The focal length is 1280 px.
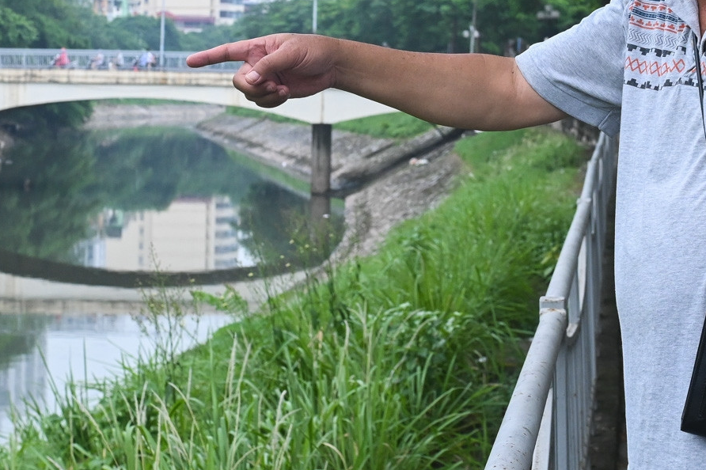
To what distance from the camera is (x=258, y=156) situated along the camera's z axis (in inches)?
1961

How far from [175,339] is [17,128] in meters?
48.1

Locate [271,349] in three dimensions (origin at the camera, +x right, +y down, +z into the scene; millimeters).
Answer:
(-361, 499, 5679)

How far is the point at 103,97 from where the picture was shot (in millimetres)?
36363

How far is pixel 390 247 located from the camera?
1160cm

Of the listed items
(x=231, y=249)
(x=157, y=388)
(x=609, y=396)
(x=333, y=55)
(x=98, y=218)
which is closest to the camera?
(x=333, y=55)

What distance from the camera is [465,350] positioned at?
209 inches

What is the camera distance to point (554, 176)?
43.1 feet

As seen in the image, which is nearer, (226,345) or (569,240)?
(569,240)

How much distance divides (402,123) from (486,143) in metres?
12.5

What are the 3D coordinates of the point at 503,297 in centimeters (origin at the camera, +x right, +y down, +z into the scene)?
(74, 30, 637)

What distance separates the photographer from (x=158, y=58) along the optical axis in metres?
35.3

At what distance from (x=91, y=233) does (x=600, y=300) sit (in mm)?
24055

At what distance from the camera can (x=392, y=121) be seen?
41097 millimetres

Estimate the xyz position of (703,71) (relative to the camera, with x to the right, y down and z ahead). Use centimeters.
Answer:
(43, -20, 158)

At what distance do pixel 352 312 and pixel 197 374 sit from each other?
0.94m

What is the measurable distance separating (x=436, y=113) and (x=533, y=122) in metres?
0.15

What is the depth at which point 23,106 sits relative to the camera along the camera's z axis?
1416 inches

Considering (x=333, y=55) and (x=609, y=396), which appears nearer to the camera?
(x=333, y=55)

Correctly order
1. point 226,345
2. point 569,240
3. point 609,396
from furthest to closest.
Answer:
1. point 226,345
2. point 609,396
3. point 569,240

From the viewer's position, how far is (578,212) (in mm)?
4104

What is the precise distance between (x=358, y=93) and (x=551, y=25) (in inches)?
1108

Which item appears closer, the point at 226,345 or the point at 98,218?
the point at 226,345
